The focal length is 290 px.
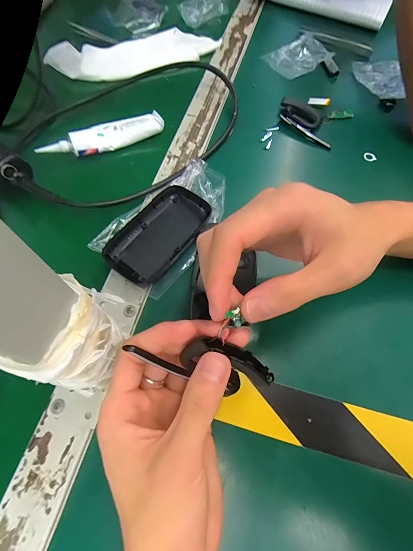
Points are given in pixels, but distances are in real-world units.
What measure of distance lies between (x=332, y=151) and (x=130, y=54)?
31.0cm

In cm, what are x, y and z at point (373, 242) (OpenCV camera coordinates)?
(10.3, -2.1, 17.9)

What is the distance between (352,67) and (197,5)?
26.4 centimetres

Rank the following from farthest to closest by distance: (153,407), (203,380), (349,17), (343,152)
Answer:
(349,17)
(343,152)
(153,407)
(203,380)

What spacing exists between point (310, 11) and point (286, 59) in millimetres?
145

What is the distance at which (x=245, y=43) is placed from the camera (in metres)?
0.43

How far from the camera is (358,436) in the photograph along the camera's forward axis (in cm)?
22.3

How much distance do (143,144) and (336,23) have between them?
0.38m

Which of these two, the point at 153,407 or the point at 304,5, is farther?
the point at 304,5

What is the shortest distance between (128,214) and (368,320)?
0.799 feet

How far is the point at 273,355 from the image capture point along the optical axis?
0.799ft

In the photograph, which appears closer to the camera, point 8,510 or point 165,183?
point 8,510

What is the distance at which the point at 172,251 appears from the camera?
28.0 cm

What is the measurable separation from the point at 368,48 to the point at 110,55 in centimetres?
36.7

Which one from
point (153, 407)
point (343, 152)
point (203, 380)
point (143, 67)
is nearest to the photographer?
point (203, 380)

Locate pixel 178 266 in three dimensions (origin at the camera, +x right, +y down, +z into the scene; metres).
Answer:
(-0.026, -0.009, 0.271)

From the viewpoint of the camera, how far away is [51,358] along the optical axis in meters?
0.14

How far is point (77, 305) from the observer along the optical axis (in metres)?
0.15

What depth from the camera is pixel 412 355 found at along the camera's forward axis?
243 mm

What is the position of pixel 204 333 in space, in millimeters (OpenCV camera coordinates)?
(-1, 32, 164)

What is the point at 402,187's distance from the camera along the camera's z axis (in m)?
0.35

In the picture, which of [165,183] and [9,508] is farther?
[165,183]

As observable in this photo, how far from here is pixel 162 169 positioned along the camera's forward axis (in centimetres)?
32.6
